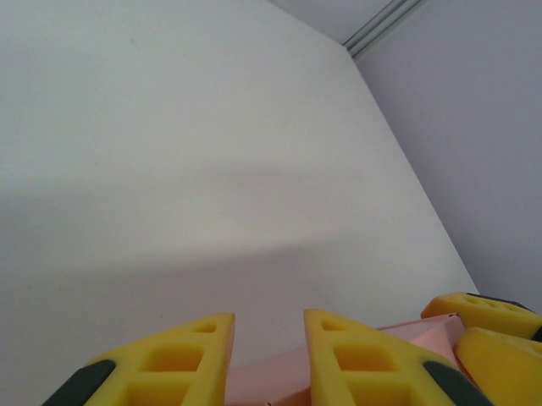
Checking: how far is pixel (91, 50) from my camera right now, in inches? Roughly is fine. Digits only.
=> 9
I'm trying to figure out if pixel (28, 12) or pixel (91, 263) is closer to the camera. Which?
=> pixel (91, 263)
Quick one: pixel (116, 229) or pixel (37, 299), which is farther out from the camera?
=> pixel (116, 229)
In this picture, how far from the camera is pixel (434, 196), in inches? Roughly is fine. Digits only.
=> 26
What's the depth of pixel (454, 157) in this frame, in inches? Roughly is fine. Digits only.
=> 25
